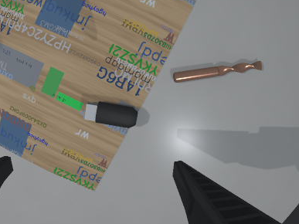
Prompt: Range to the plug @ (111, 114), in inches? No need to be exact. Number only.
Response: 8

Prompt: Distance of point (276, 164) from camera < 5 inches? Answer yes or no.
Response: No.

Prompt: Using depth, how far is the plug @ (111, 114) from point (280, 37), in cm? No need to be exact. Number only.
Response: 23

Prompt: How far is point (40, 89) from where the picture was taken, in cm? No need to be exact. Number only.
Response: 21

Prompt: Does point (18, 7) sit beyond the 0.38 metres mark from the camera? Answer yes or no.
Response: No.

